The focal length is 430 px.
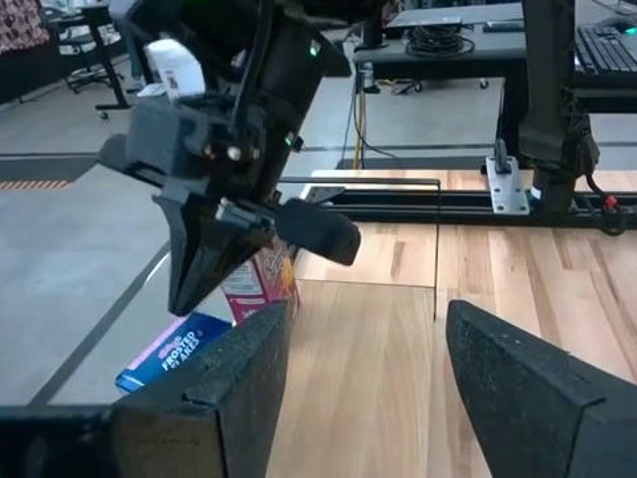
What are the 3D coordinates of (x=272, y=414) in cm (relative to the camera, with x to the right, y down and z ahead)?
(-0.9, 3.6, 8.8)

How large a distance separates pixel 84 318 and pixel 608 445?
214.9 centimetres

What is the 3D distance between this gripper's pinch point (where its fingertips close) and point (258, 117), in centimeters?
18.7

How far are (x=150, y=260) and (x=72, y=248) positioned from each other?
54.2cm

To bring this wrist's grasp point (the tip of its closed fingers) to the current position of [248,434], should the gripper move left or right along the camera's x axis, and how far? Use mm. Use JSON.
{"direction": "left", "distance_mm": 25}

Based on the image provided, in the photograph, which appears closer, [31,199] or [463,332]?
[463,332]

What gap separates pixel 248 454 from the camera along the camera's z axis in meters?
0.072

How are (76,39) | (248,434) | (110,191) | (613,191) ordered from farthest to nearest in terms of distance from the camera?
(76,39), (110,191), (613,191), (248,434)

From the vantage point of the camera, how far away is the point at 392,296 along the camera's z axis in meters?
0.476

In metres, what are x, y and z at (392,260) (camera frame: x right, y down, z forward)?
(0.103, 0.030, 0.597)

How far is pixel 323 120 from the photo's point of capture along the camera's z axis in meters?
3.476

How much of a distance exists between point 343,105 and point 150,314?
2541 mm

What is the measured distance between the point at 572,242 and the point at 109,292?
6.442ft

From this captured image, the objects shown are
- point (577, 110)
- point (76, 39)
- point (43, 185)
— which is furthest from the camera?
point (76, 39)

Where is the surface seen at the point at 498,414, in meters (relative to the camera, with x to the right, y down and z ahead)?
(0.034, 0.033, 0.078)

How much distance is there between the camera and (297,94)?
0.931 ft

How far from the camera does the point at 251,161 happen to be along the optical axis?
26.1 centimetres

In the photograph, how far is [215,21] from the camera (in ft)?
0.803

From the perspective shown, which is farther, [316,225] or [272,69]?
[272,69]

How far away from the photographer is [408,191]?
0.717 meters

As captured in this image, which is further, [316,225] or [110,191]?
[110,191]

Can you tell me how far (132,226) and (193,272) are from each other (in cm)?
241.2

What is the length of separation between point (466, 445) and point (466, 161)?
8.227 ft

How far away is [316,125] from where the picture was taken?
134.38 inches

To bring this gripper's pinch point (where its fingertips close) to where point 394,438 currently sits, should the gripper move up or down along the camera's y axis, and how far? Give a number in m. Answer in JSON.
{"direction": "down", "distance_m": 0.140}

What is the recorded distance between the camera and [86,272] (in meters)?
2.169

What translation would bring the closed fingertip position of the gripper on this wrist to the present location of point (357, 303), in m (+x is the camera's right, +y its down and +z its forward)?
(0.030, 0.051, 0.364)
